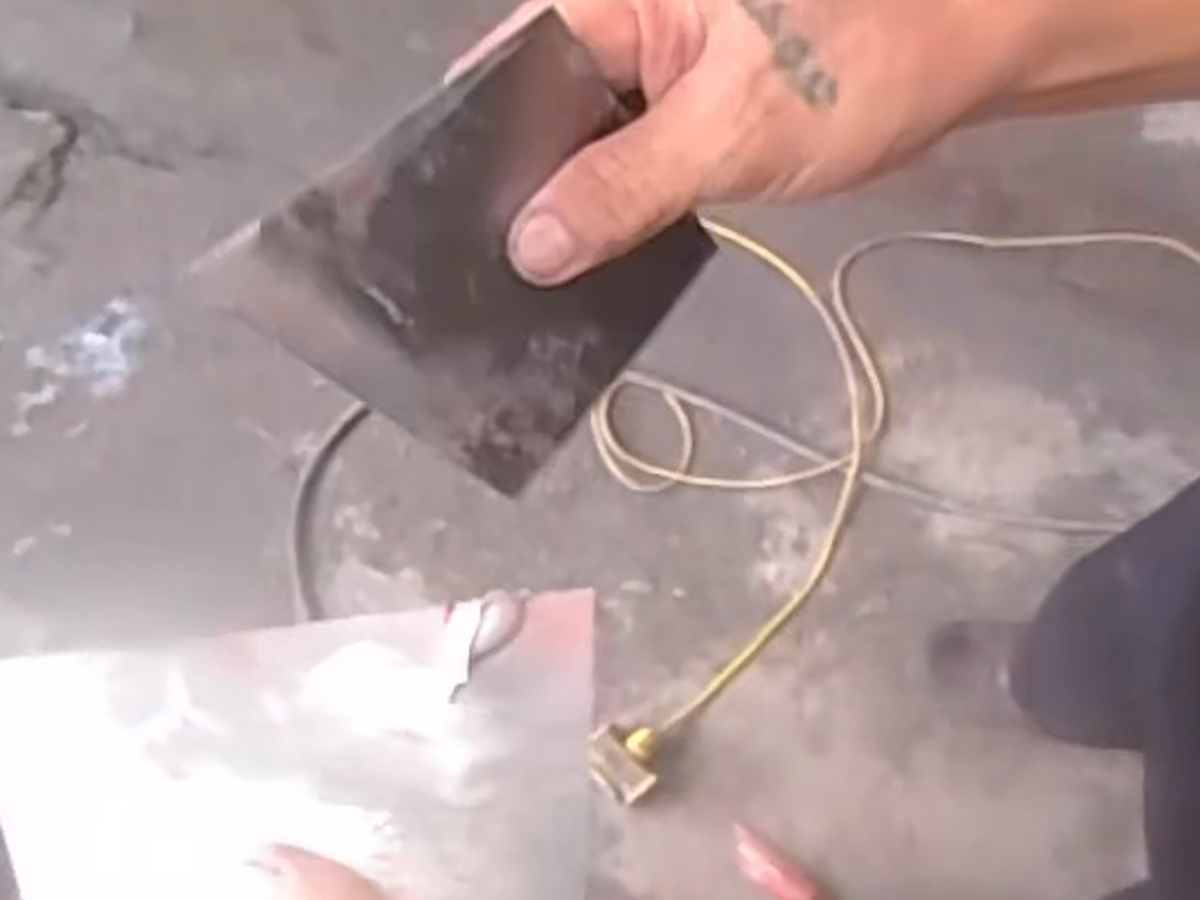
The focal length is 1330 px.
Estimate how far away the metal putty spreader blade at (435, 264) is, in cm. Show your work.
Opposite edges: (324, 377), (634, 95)
Physical size: about 10.9 cm
Apparent size = sqrt((634 - 324)^2 + (377 - 95)^2) = 419 px
Distance = focal length * physical size / apparent size = 1330 * 10.9 / 419 = 34.6 cm
